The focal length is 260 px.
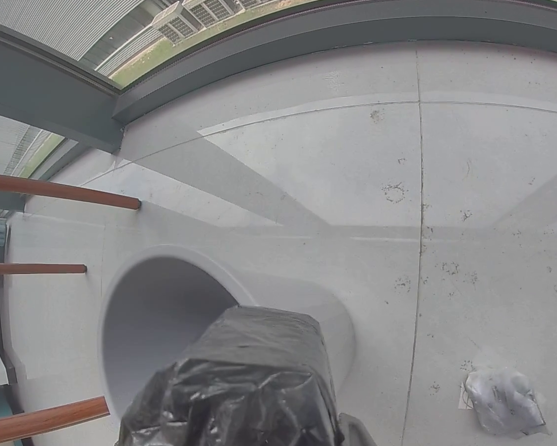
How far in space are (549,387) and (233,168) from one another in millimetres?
609

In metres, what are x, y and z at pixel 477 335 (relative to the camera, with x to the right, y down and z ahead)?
(0.249, 0.133, 0.240)

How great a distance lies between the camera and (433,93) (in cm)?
34.0

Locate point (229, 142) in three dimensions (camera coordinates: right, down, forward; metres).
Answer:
(-0.094, -0.152, 0.502)

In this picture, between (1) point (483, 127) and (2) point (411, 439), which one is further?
(1) point (483, 127)

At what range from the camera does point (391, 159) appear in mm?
349

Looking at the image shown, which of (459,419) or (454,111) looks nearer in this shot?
(459,419)

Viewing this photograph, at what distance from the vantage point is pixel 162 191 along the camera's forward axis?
1.883 feet

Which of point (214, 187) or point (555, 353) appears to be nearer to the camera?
point (555, 353)

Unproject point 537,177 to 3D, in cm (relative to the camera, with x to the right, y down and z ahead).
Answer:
(33.8, -8.6, 24.4)

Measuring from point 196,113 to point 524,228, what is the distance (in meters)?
0.641

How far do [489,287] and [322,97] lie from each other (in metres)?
0.389

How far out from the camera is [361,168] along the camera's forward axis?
1.206 feet

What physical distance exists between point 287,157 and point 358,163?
0.392 ft

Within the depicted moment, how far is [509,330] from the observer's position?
22.1 cm

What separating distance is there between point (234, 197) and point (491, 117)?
429mm

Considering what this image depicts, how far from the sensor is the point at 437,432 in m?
0.227

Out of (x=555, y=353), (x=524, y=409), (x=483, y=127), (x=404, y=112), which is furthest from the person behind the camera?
(x=404, y=112)

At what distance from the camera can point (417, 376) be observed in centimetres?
26.3

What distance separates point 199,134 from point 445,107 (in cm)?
45.9

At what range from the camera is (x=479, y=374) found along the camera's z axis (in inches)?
8.53

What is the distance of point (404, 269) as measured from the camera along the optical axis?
0.307m

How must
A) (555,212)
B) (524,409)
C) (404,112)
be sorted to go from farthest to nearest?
(404,112) > (555,212) > (524,409)
